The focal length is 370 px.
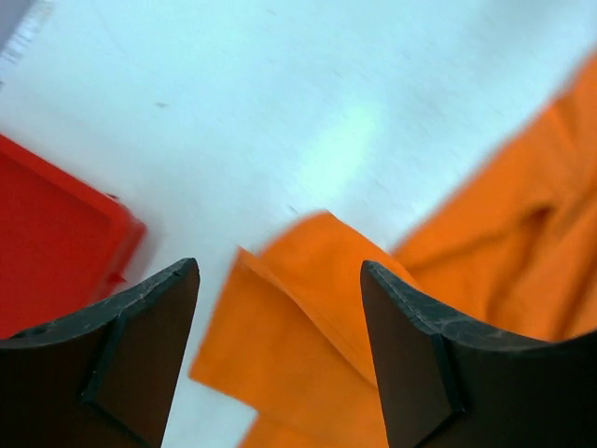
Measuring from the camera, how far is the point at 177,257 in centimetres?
37.1

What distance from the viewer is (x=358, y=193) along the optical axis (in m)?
0.362

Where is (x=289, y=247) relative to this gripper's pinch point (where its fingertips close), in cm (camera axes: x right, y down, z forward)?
(0.4, 0.3, 20.5)

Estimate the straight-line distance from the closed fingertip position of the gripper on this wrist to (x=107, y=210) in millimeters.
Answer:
210

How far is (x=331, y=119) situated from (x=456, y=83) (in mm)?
129

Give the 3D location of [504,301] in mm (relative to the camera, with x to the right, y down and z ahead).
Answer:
(198, 68, 337)

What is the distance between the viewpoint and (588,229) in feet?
1.100

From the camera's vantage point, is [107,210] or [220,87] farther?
[220,87]

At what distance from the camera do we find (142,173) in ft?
1.241

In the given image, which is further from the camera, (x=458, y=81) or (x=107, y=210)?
(x=458, y=81)

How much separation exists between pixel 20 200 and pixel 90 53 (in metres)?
0.172

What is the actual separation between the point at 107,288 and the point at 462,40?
421 mm

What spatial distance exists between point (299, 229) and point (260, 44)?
0.196 m

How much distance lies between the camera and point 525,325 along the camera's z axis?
331 mm

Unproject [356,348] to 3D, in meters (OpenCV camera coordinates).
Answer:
(0.059, 0.110, 0.332)

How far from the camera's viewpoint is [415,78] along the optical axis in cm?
36.5

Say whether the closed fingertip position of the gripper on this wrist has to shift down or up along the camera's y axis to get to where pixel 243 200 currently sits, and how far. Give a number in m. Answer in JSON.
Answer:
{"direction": "up", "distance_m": 0.044}

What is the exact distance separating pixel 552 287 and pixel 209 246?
1.072 ft

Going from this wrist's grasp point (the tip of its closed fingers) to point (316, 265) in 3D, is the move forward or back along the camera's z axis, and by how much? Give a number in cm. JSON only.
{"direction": "forward", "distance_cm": 19.9}

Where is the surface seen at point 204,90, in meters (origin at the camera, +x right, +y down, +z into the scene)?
(-0.090, -0.142, 0.378)

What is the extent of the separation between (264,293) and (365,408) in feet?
0.459

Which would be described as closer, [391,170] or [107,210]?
[107,210]

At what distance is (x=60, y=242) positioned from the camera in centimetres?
37.6

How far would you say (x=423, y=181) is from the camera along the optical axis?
35.8 centimetres

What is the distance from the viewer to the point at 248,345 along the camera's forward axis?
354mm
